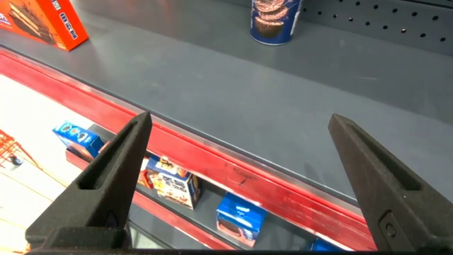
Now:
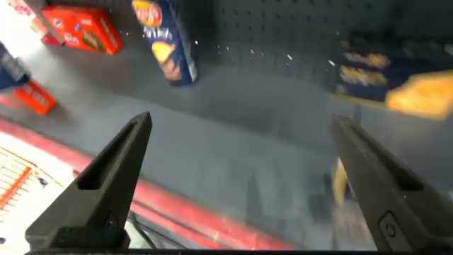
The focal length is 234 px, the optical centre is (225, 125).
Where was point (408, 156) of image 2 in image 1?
out of view
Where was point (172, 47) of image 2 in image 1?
out of view
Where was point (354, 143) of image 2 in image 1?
on the gripper
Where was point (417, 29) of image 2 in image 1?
out of view
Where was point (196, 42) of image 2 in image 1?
out of view
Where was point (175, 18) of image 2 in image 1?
out of view
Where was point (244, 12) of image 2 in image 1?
out of view
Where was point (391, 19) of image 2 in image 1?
out of view
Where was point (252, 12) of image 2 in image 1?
out of view
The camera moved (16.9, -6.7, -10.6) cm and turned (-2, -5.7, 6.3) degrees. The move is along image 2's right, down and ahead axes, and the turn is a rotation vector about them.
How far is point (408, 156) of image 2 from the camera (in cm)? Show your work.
In image 1: out of view, so can't triangulate
Estimated depth ~ 33.9 cm
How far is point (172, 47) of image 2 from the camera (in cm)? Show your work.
In image 1: out of view, so can't triangulate
Estimated depth ~ 39.0 cm
